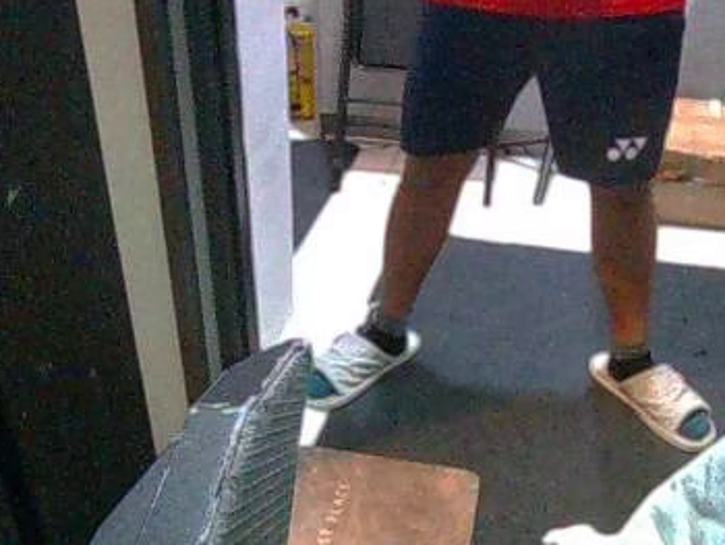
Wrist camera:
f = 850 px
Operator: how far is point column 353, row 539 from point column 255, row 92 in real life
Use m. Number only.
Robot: 0.65
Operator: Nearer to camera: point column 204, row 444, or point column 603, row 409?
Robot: point column 204, row 444
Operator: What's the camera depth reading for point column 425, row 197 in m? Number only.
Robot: 1.35
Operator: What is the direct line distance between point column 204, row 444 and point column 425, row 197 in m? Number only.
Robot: 1.28
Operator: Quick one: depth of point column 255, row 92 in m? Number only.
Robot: 1.20
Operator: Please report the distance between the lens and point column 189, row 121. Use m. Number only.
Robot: 1.09
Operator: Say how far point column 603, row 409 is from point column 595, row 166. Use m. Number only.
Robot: 0.47
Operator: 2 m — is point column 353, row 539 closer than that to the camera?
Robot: yes
